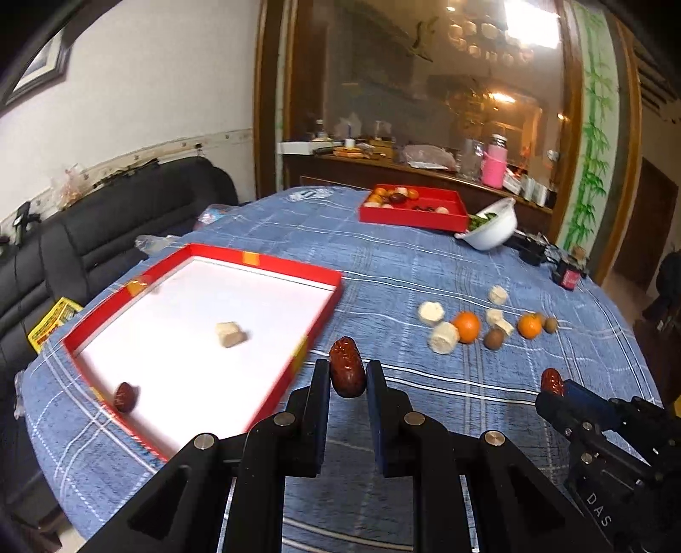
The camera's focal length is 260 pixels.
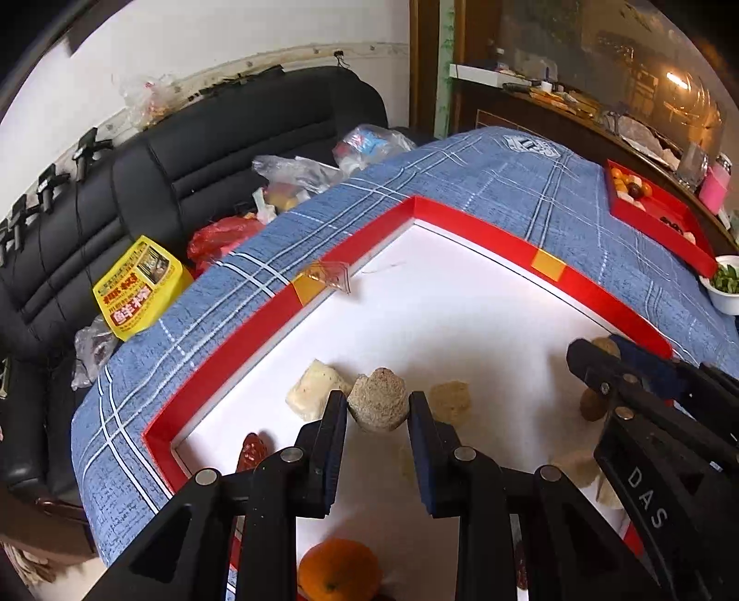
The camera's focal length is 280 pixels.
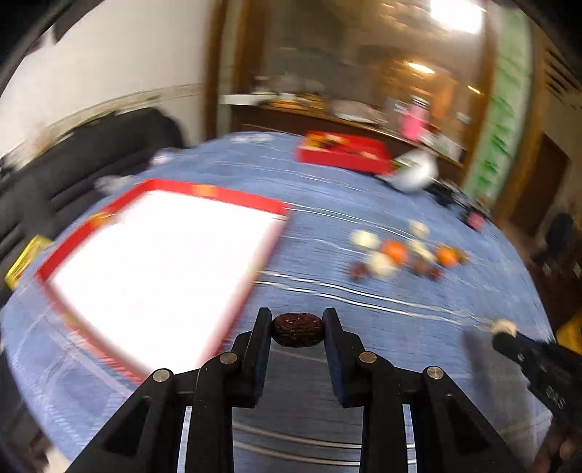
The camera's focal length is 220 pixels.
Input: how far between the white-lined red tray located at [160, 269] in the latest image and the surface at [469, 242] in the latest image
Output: 518 millimetres.
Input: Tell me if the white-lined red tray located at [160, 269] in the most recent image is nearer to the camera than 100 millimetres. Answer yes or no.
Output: No.
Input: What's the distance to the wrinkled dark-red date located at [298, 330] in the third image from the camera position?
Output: 107 millimetres.
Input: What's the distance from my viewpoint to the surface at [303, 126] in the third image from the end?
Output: 1094 millimetres.
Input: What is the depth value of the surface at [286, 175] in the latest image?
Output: 431 millimetres.
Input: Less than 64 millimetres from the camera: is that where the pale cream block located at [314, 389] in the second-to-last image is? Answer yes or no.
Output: No.
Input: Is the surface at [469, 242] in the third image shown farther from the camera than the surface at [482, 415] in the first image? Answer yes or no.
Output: Yes.
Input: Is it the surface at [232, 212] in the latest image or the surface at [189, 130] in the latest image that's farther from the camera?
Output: The surface at [189, 130] in the latest image.
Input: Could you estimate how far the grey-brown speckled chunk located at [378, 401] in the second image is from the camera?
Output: 109 millimetres.
